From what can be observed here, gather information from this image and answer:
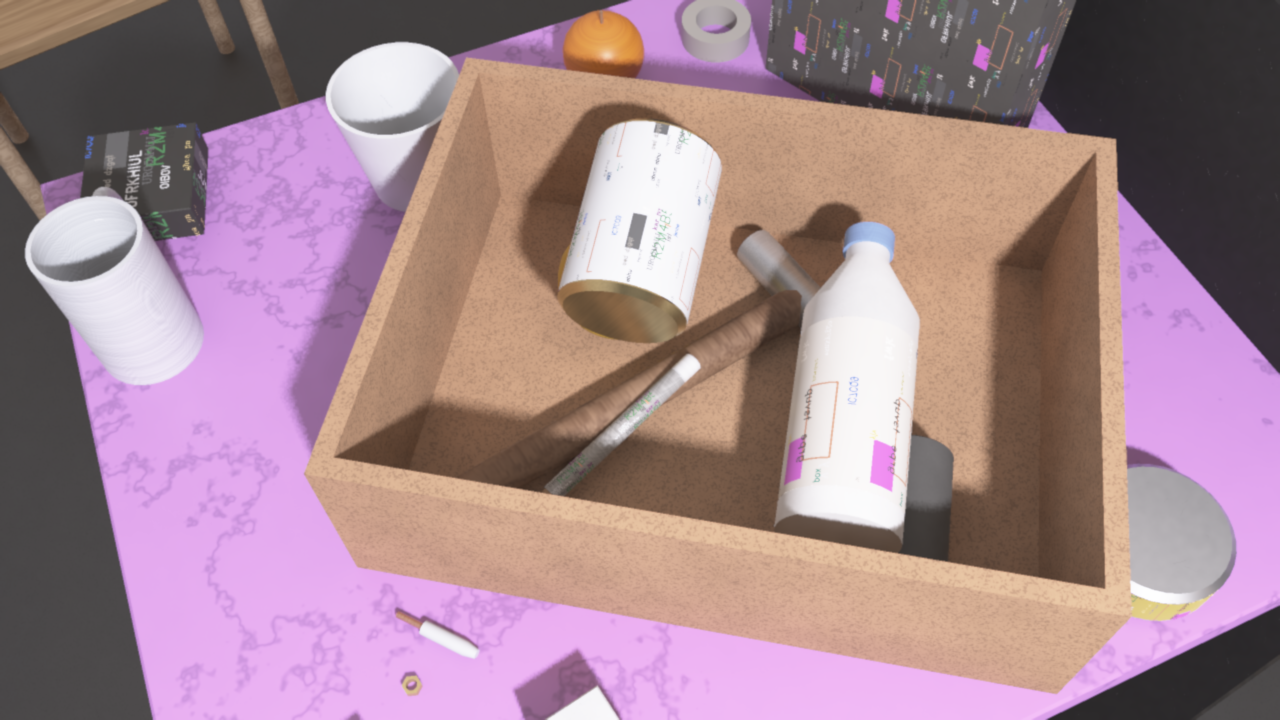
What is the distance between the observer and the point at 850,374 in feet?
2.040

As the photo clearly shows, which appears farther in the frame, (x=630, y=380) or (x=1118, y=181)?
(x=1118, y=181)

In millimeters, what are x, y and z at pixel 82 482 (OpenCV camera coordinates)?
(-782, 172, 1628)

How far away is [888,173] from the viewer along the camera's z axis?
73.3 cm

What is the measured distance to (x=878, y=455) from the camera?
0.601m

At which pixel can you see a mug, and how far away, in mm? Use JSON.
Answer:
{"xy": [122, 300], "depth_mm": 681}

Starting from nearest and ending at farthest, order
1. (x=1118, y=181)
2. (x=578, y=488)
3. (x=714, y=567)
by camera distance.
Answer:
1. (x=714, y=567)
2. (x=578, y=488)
3. (x=1118, y=181)

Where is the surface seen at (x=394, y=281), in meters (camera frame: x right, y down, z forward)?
(-0.136, -0.043, 0.641)

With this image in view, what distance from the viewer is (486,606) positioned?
26.16 inches

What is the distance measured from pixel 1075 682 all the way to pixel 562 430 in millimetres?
320

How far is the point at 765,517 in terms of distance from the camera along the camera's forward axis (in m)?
0.688

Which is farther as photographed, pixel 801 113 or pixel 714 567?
pixel 801 113

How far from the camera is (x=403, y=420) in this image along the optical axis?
68.5cm

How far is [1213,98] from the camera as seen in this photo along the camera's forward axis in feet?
2.321

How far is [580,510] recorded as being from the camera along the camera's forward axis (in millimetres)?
564

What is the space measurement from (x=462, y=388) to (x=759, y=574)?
25.6 centimetres

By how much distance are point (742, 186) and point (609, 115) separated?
3.99 inches

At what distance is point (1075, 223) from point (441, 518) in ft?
1.372
